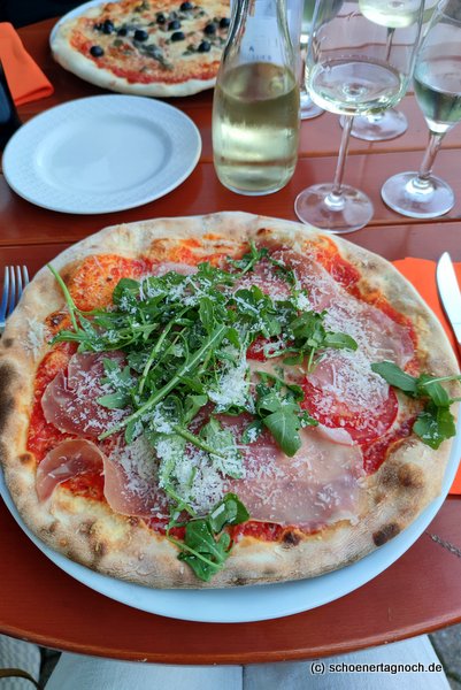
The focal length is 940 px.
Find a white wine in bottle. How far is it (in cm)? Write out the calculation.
Location: (255, 128)
Edges: (252, 193), (260, 62)
Apparent size = √((260 - 252)² + (193 - 62)²) = 131 px
True size ≈ 11.5 cm
Distance = focal length · true size / apparent size = 940 · 11.5 / 131 = 82.5 cm
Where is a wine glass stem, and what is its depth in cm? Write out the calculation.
Location: (340, 163)
Edges: (333, 205), (350, 115)
Apparent size = √((350 - 333)² + (205 - 115)²) = 92 px
True size ≈ 8.3 cm
Distance = focal length · true size / apparent size = 940 · 8.3 / 92 = 84.8 cm
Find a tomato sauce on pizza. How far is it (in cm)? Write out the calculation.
Location: (314, 396)
Edges: (59, 344), (407, 420)
Apparent size = √((407 - 59)² + (420 - 344)²) = 356 px
True size ≈ 25.5 cm
Distance = focal length · true size / apparent size = 940 · 25.5 / 356 = 67.3 cm
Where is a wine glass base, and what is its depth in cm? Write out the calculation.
Location: (333, 208)
Edges: (294, 204), (373, 212)
Apparent size = √((373 - 294)² + (212 - 204)²) = 79 px
True size ≈ 7.1 cm
Distance = focal length · true size / apparent size = 940 · 7.1 / 79 = 84.5 cm
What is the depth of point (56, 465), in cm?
65.1
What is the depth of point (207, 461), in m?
0.635
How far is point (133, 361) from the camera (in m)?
0.686
